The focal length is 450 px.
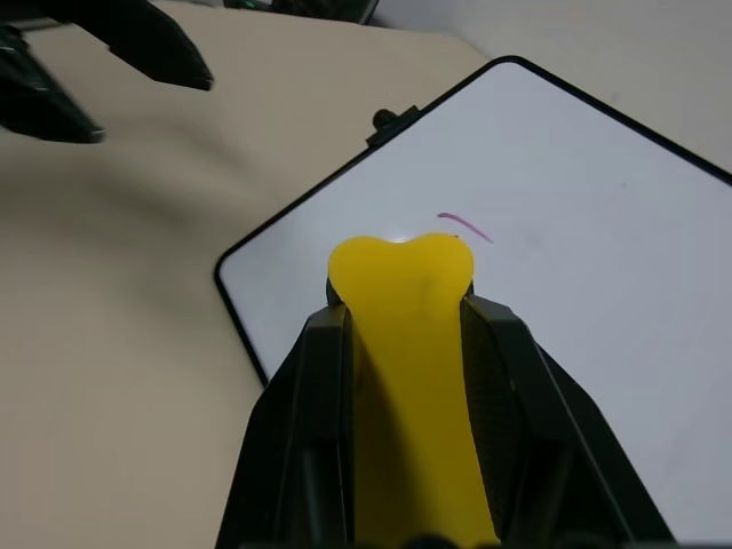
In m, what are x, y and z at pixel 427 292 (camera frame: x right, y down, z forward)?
(0.014, 0.004, 0.095)

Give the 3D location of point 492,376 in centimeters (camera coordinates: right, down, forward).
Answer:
(2.2, 1.7, 7.6)

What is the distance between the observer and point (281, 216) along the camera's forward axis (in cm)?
23.8

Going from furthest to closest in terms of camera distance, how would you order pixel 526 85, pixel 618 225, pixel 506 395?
pixel 526 85 > pixel 618 225 > pixel 506 395

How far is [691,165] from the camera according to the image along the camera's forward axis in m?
0.180

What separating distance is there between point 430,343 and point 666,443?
0.104 metres

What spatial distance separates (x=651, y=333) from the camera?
0.515 feet

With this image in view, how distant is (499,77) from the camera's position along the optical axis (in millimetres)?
234

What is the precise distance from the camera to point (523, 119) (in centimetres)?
21.6

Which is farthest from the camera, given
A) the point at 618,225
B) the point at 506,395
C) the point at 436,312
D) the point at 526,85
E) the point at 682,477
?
the point at 526,85

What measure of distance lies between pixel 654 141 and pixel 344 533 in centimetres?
20.4

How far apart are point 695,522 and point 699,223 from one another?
0.341ft

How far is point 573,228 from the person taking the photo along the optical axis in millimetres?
183

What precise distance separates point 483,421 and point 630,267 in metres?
0.123

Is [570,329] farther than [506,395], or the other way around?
[570,329]

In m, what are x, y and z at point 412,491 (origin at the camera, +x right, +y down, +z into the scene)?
(0.010, 0.043, 0.089)

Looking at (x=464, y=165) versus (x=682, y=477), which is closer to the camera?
(x=682, y=477)

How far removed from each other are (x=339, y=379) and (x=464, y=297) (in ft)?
0.125

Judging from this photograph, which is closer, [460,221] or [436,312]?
[436,312]

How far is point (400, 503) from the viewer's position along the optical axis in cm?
8.9

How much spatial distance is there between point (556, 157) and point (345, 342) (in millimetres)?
162

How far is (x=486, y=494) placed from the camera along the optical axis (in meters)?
0.080

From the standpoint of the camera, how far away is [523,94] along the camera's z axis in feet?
0.733
